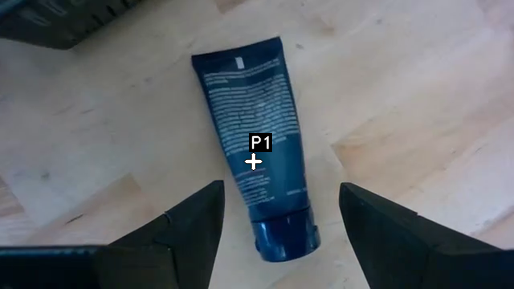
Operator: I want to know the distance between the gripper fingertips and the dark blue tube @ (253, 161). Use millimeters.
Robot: About 19 mm
